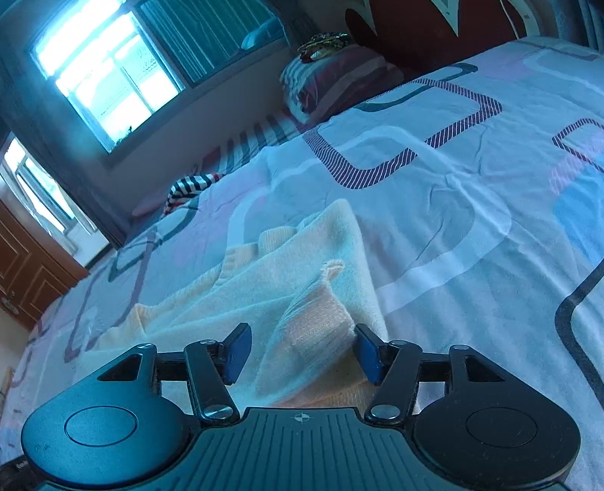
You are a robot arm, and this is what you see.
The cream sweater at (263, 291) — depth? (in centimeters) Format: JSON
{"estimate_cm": 22.8}
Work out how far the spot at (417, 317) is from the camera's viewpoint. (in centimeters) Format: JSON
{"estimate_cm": 16.5}
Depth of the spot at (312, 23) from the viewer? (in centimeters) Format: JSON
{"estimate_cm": 145.7}
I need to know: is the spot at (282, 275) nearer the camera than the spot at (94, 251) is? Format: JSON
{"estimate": true}
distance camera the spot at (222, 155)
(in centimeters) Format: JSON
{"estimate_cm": 165.3}
